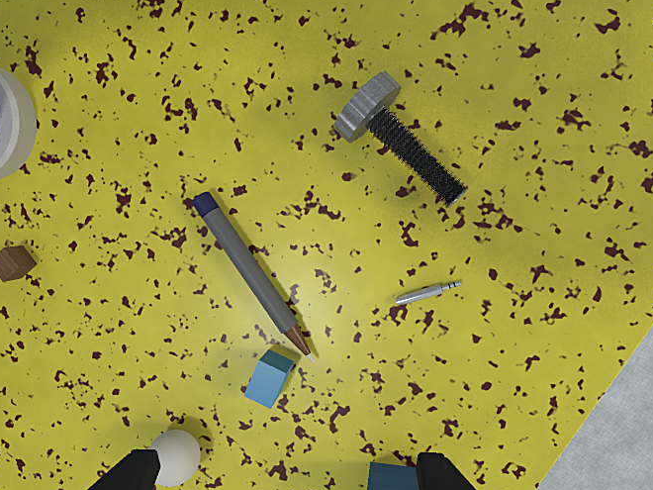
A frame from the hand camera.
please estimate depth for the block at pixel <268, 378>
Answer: 33.1 cm
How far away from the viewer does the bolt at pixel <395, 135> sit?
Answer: 30.0 cm
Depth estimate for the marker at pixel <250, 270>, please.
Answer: 33.8 cm
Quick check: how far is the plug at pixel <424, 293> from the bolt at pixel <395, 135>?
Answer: 11.0 cm
